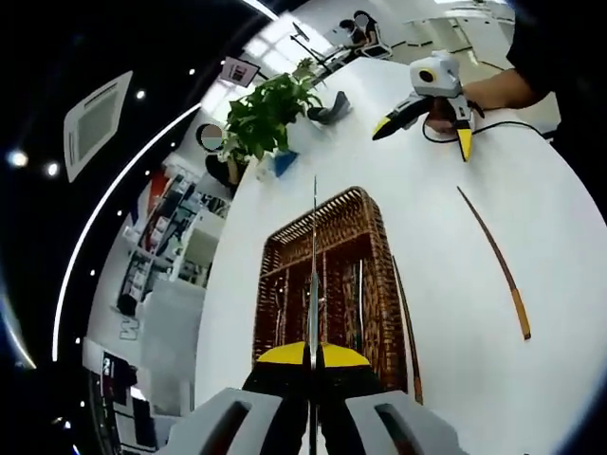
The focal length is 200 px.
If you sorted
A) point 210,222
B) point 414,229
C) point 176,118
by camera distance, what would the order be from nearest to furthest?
point 414,229 → point 210,222 → point 176,118

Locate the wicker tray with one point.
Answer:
(370, 246)

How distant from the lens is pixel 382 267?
0.23 m

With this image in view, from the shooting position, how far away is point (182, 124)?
3373mm

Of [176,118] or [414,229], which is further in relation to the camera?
[176,118]

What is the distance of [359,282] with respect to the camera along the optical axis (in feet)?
0.93

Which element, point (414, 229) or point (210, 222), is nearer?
point (414, 229)

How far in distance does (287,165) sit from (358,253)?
1.794 feet

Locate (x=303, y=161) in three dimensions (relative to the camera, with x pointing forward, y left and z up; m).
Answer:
(0.635, 0.034, 0.284)

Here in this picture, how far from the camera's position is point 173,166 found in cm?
381.4

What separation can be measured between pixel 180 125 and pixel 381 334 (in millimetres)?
5423

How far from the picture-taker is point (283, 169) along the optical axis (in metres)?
0.71

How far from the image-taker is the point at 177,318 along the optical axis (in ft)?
2.39

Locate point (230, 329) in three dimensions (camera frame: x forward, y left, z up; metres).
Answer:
(0.513, 0.242, -0.245)

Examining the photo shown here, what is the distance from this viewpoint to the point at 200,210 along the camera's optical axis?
258.5 centimetres

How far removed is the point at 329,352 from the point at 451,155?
34.7cm

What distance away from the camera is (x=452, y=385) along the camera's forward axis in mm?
138

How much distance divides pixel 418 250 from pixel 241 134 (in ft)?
1.96
